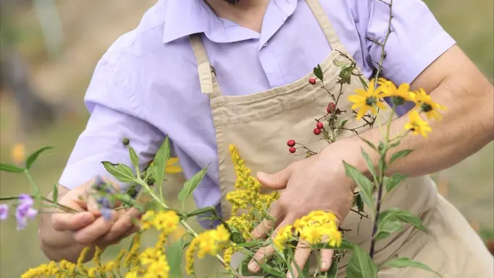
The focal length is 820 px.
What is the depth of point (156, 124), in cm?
140.7
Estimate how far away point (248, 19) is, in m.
1.444
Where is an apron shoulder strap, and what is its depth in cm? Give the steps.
Pixel: (204, 67)
Endpoints: (194, 34), (213, 97)
Span in the image = √((213 - 194)² + (97 - 34)²) = 66 px
True span ≈ 11.3 cm
Depth = focal length · true span / span in the image = 820 · 11.3 / 66 = 140.4 cm
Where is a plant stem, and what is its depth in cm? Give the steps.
Pixel: (380, 182)
Endpoints: (371, 257), (393, 103)
Span in the image = √((393 - 371)² + (257 - 103)²) = 156 px
True span ≈ 18.4 cm
Depth = focal length · true span / span in the image = 820 · 18.4 / 156 = 96.7 cm
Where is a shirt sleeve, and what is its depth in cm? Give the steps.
Pixel: (111, 127)
Endpoints: (82, 183), (131, 67)
Span in the image = √((131 - 82)² + (183 - 67)²) = 126 px
True span ≈ 21.6 cm
Depth = focal length · true span / span in the image = 820 · 21.6 / 126 = 140.6 cm
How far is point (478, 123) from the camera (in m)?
1.257
